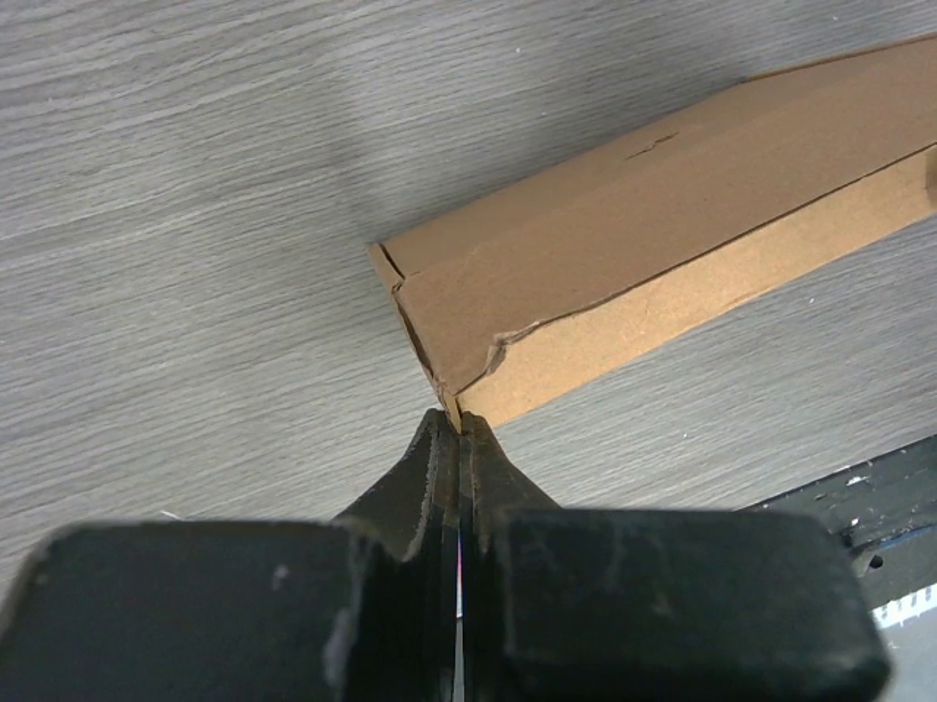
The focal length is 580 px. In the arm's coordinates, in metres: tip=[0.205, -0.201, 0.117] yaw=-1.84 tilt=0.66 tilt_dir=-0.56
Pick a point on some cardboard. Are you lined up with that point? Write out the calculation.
Cardboard: at (551, 281)
Where the gripper would land, going straight down: (407, 338)
Gap right in the image ~ 0.026 m
Gap up in the image ~ 0.036 m
Image right, in the arm's axes = (cos(yaw), sin(yaw)) = (cos(-1.84), sin(-1.84)) = (-0.266, -0.964)
Image up, in the arm's axes = (-sin(yaw), cos(yaw)) = (0.964, -0.266)
Move = gap right * image right + gap up * image up = 0.026 * (-0.266, -0.964) + 0.036 * (0.964, -0.266) = (0.028, -0.035) m
Target = tip + move = (0.205, -0.201) + (0.028, -0.035) = (0.233, -0.236) m
Distance to move = sqrt(0.028**2 + (-0.035)**2) = 0.045 m
Lined up (within 0.02 m)? 0.045 >= 0.02, so no
